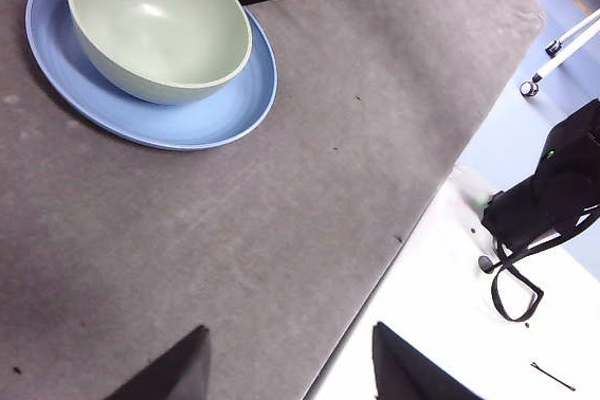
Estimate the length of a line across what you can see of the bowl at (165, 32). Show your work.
Real size: about 13.5 cm
Edges: (77, 35), (251, 35)
Apparent size = 251 - 77 = 174 px
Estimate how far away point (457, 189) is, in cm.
52.3
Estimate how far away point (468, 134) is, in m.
0.57
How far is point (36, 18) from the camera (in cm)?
35.8
